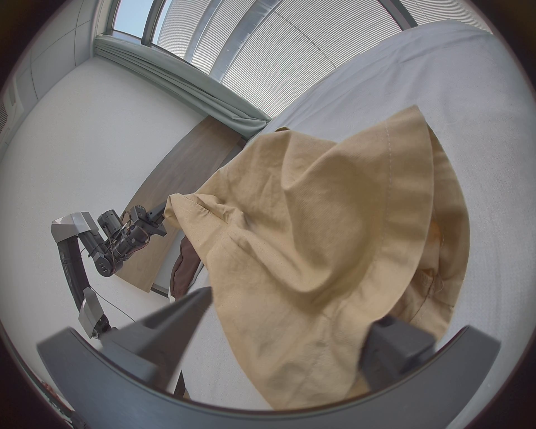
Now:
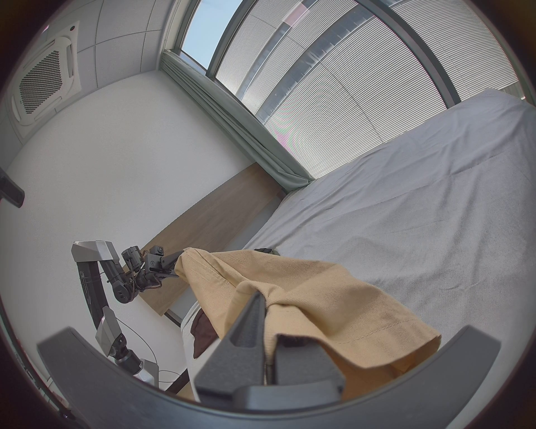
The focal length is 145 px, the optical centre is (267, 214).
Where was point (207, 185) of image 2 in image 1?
[162, 149]
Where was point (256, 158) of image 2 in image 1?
[209, 111]
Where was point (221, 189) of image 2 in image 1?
[176, 149]
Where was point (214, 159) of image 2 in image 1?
[164, 122]
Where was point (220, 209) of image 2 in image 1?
[180, 169]
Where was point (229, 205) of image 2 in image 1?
[188, 163]
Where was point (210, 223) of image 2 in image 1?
[171, 185]
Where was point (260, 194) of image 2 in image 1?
[218, 146]
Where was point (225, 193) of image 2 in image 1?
[182, 152]
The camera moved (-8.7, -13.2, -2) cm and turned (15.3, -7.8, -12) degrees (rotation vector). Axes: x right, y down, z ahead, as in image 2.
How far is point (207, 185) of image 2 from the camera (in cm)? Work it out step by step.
In image 1: (162, 149)
Lens distortion: too large to triangulate
Estimated depth ≈ 114.5 cm
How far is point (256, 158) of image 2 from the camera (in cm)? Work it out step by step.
In image 1: (209, 111)
Lens distortion: too large to triangulate
Estimated depth ≈ 130.8 cm
